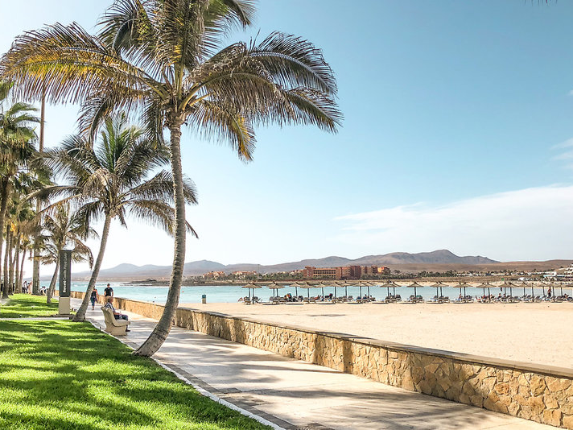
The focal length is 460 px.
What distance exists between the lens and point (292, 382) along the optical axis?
7.26m

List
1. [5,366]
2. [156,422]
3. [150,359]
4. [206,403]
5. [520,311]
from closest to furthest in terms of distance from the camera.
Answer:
[156,422] < [206,403] < [5,366] < [150,359] < [520,311]

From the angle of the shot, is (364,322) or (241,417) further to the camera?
(364,322)

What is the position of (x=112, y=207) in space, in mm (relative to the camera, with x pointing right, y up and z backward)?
(-6200, 271, -16492)

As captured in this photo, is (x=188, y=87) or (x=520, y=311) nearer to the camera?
(x=188, y=87)

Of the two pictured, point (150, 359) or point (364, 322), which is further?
point (364, 322)

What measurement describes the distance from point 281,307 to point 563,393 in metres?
36.3

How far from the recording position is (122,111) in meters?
10.9

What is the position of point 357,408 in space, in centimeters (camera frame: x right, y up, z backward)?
(88, -238, -564)

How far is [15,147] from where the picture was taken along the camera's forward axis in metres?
18.7

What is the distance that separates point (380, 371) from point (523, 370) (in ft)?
7.97

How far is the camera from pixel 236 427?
14.8 feet

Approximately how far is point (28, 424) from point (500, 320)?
24.5m

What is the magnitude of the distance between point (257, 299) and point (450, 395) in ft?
140

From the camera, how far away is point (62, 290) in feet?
66.2

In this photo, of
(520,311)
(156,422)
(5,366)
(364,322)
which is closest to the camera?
(156,422)

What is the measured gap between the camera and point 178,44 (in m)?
8.94

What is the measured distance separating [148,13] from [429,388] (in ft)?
29.0

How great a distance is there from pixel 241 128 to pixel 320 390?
7.11 meters

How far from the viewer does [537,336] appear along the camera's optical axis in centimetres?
1644

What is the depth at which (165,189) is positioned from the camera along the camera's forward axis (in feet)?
51.9

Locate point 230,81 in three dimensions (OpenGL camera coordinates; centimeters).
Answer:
(-109, 259, -897)

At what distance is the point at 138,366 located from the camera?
25.5 ft
